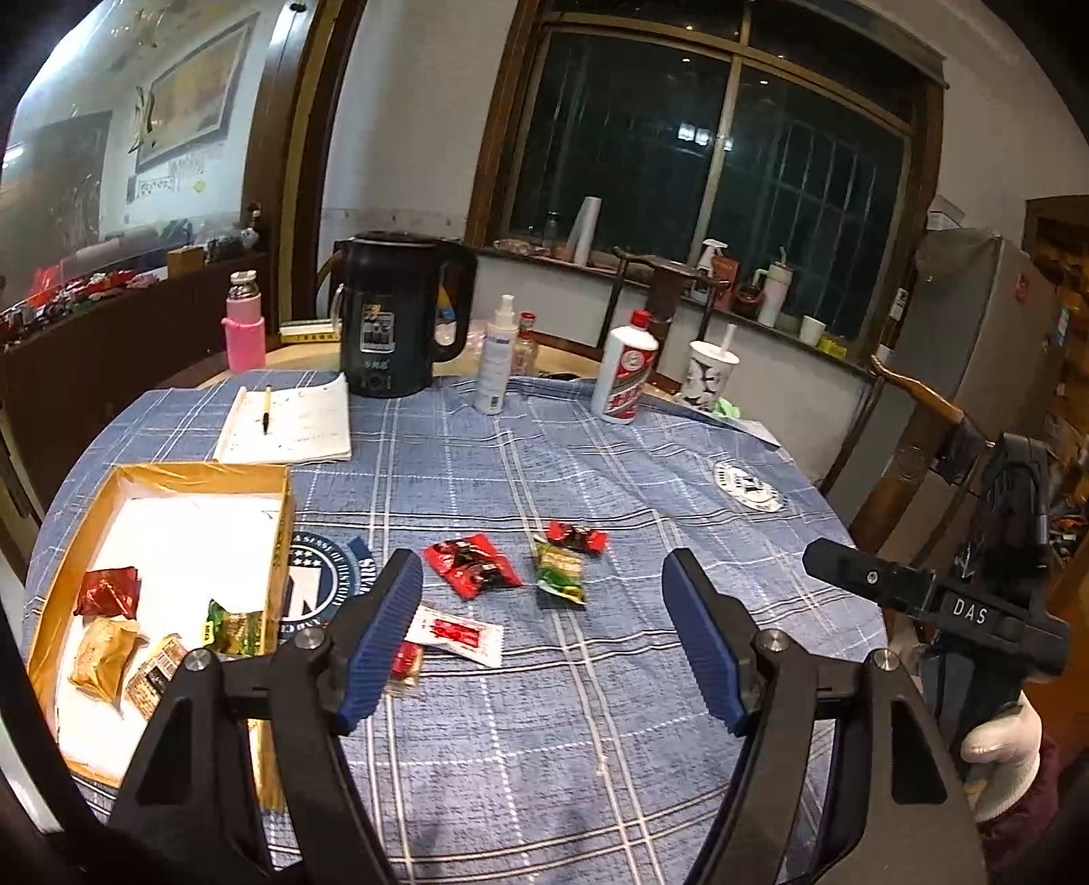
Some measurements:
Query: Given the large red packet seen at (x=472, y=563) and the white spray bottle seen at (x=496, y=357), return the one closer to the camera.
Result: The large red packet
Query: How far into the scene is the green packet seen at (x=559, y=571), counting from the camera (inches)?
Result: 14 inches
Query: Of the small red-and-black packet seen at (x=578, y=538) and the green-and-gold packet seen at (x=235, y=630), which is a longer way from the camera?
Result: The small red-and-black packet
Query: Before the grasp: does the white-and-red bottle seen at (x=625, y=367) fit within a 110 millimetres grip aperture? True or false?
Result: True
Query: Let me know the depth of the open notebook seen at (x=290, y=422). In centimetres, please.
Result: 47 centimetres
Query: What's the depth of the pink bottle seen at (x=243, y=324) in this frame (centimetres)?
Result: 58 centimetres
